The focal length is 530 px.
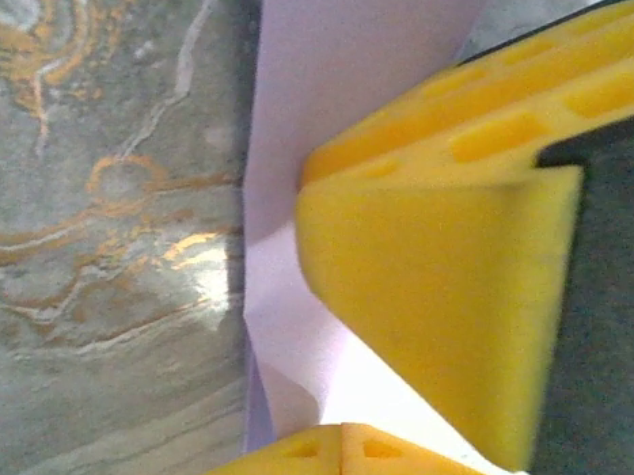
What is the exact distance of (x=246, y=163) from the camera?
80mm

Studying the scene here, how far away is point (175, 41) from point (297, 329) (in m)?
0.051

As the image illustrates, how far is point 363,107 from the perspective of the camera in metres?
0.087

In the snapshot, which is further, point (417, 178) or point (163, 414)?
point (163, 414)

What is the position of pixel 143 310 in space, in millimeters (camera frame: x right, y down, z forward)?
(-24, 10, 75)

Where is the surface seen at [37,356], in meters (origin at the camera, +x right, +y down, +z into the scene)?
(-0.035, 0.015, 0.067)

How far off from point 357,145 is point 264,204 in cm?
1.7

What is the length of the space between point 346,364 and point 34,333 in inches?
2.30

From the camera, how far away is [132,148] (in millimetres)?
69

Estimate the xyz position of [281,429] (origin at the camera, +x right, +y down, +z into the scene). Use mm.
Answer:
(-6, 35, 95)

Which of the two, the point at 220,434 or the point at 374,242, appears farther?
the point at 220,434

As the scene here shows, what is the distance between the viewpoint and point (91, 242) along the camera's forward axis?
0.223ft

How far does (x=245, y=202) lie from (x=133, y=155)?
18 mm

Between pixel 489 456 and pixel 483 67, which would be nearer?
pixel 489 456

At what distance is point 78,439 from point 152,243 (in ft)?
0.095

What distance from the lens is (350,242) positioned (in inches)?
2.57

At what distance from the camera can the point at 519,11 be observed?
0.114 metres

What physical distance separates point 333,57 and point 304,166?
1.7 centimetres

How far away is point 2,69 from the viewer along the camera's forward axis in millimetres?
58

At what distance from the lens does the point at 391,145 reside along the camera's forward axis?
8.0 centimetres

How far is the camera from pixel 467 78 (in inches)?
3.40
